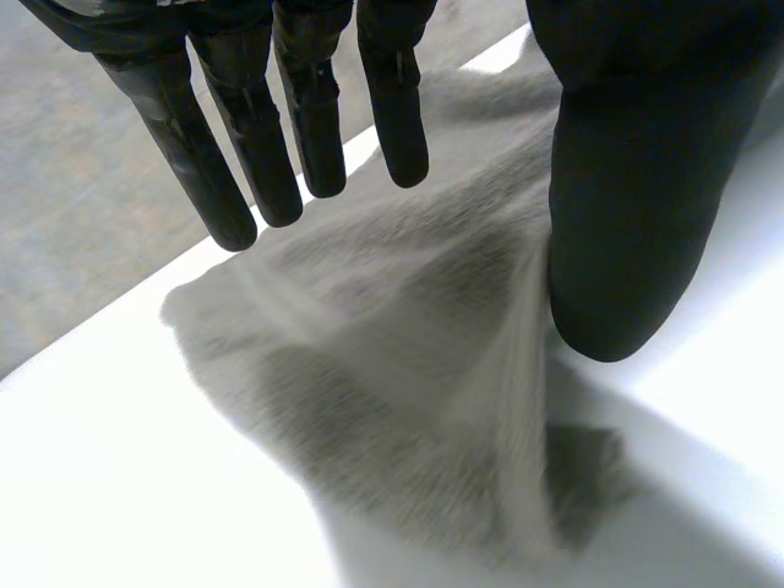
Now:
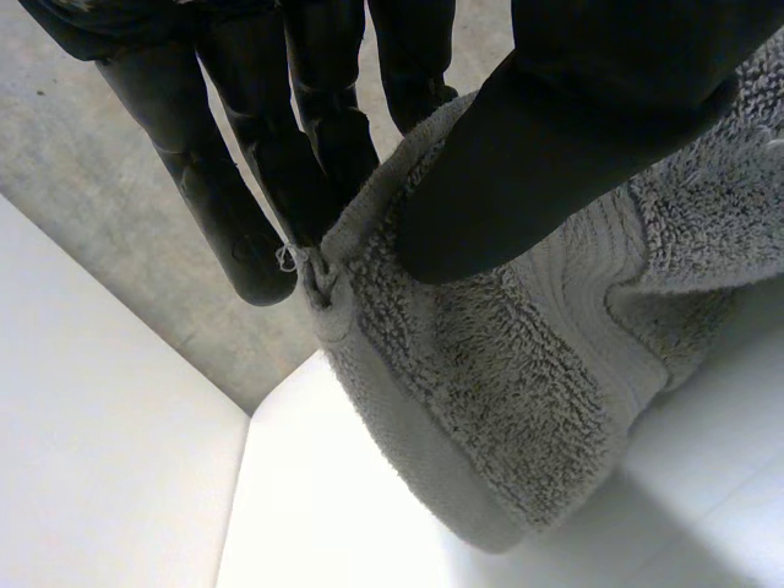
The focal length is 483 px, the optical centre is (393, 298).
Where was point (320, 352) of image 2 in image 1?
[87, 322]
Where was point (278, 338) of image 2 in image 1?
[33, 303]
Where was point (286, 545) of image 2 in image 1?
out of view
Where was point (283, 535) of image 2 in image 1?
out of view
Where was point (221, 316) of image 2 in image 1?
out of view
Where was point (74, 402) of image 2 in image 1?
out of view
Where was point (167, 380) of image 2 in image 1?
out of view
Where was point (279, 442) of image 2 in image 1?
out of view
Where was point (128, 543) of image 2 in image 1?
out of view
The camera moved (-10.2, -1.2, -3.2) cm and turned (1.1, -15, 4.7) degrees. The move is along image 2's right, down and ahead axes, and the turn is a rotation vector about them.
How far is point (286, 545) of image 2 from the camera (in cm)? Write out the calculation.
Same point in image 1: out of view, so can't triangulate
Depth ≈ 39.1 cm
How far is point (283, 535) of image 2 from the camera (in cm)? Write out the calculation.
Same point in image 1: out of view, so can't triangulate
Depth ≈ 40.3 cm
